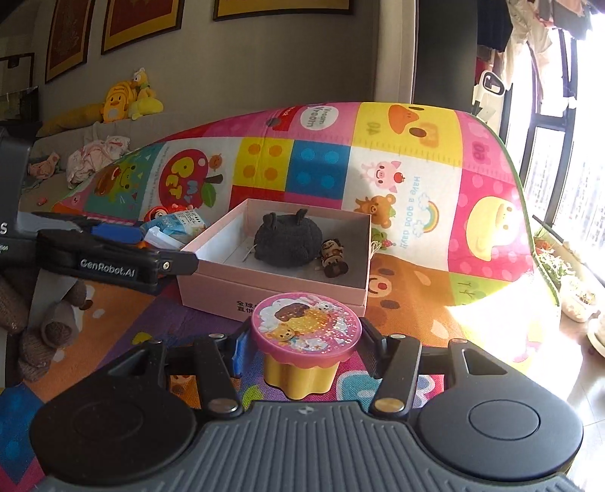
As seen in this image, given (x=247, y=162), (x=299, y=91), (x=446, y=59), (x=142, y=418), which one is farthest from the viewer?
(x=299, y=91)

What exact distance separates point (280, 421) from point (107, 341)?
28.9cm

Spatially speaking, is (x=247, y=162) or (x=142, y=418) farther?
(x=247, y=162)

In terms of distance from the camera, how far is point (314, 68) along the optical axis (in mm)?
1101

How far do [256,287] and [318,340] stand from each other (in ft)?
0.54

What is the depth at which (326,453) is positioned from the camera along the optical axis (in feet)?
0.14

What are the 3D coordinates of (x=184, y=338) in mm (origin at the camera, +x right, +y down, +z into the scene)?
(-128, 86, 266)

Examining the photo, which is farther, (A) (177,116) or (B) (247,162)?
(A) (177,116)

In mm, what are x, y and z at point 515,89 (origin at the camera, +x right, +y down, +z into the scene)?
(2213, -1759, 1974)

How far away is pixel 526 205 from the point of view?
1.374 ft

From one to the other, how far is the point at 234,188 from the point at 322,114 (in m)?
0.22

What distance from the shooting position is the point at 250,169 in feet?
1.60

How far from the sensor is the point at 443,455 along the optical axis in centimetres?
3.9

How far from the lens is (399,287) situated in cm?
36.7

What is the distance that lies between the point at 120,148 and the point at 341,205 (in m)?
1.17

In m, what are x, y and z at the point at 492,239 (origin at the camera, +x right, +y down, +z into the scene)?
(0.347, -0.030, 0.445)

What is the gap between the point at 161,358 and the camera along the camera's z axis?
0.07 meters

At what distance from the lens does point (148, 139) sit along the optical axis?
1.14m

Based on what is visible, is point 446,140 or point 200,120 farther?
point 200,120

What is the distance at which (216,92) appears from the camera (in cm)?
121.0

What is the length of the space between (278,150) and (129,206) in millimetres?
343

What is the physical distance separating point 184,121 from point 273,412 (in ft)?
4.46

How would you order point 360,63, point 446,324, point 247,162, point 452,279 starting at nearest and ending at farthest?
point 446,324 < point 452,279 < point 247,162 < point 360,63
